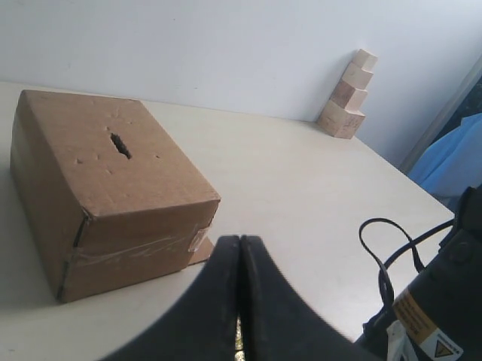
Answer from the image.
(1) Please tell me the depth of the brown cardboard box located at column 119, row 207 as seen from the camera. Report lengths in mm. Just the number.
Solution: 292
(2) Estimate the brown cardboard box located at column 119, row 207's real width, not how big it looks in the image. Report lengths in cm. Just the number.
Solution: 16
